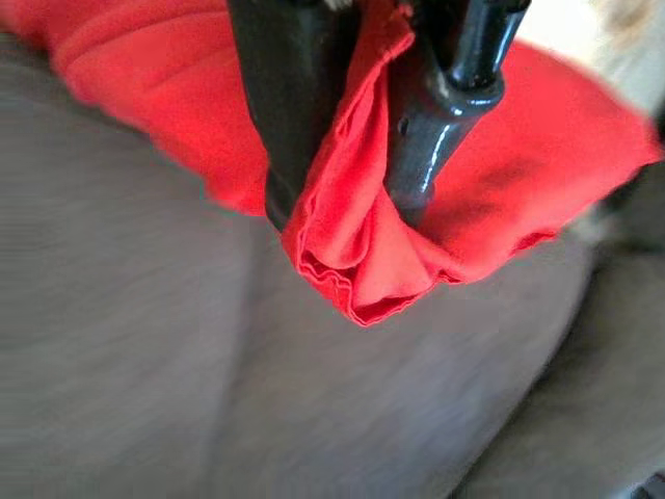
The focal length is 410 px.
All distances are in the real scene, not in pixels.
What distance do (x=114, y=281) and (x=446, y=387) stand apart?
386 mm

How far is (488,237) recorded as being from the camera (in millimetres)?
99

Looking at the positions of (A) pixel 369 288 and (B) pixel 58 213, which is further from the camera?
(B) pixel 58 213

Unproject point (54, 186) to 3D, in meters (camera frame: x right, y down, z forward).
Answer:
(-0.164, -0.035, 0.237)

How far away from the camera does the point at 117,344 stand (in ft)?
0.920

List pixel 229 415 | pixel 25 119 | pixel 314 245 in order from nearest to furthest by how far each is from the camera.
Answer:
pixel 314 245 → pixel 25 119 → pixel 229 415

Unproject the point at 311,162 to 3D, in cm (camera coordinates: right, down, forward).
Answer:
(-0.4, -1.3, 6.4)

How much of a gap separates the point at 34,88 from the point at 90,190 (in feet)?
0.211

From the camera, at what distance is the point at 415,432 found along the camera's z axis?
505 millimetres

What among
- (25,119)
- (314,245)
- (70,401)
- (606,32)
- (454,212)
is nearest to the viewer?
(314,245)

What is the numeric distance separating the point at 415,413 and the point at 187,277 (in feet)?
1.065

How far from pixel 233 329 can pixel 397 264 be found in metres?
0.288

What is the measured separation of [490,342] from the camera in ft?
1.665

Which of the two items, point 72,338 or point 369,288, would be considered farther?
point 72,338

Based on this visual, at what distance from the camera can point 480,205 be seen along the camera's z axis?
101 mm

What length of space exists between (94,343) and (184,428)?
12.4 centimetres

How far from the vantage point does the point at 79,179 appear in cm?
24.5

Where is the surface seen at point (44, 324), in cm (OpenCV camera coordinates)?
(-17.9, 4.8, 25.0)

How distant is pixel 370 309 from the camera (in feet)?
0.284

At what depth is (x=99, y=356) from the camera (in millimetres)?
275

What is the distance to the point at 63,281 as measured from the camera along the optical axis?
250 mm

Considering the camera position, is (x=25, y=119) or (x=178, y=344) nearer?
(x=25, y=119)

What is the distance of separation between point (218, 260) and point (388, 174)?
0.266 m
